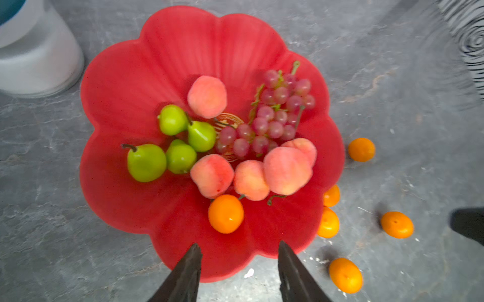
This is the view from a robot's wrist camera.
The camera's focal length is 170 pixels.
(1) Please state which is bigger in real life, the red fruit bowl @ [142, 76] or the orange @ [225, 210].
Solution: The red fruit bowl.
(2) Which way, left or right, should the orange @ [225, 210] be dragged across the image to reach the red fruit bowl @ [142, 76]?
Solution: Left.
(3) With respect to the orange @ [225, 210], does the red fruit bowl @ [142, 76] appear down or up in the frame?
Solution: Up.
